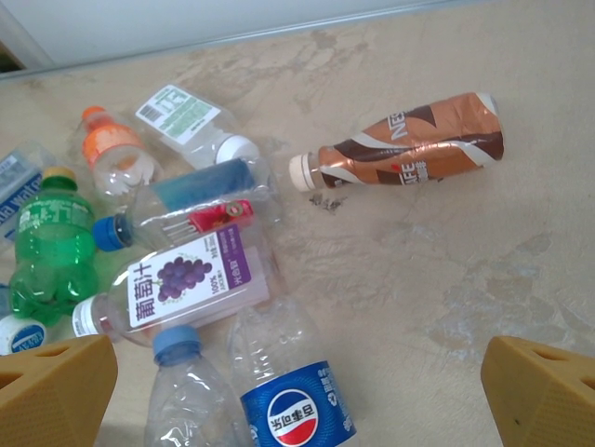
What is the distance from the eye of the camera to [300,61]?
440 mm

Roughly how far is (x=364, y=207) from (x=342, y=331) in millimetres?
108

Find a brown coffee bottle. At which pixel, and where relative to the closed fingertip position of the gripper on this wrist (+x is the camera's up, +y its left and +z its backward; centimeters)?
(409, 149), offset (8.7, -8.4, -17.7)

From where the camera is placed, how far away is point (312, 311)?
275 millimetres

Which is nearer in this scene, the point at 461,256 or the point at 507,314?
the point at 507,314

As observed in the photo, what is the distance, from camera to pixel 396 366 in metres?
0.244

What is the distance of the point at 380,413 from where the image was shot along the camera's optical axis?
23.1cm

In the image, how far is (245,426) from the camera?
8.77 inches

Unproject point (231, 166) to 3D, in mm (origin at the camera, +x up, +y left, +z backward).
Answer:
(46, 53, -307)

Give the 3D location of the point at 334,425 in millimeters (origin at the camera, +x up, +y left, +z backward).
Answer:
(-106, -20, -190)

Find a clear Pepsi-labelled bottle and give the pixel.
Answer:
(302,414)

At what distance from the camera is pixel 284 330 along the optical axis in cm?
21.6

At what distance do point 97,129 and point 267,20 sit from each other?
0.332m

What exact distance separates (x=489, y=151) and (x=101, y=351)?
264mm

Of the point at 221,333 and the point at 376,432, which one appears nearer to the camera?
the point at 376,432

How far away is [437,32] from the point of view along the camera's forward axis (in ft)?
1.353

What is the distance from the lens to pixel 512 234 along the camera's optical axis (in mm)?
272

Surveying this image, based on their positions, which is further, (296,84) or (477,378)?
(296,84)

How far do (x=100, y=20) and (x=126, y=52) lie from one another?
5.8cm
